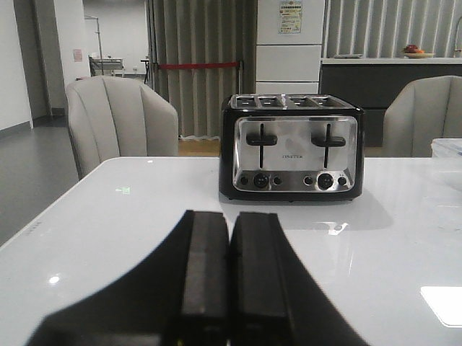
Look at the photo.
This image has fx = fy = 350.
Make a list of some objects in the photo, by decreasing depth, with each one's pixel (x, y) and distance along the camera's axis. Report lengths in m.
beige chair: [426, 109]; 1.634 m
beige chair: [109, 117]; 1.555 m
white plastic container: [447, 153]; 0.754 m
black and silver toaster: [274, 147]; 0.620 m

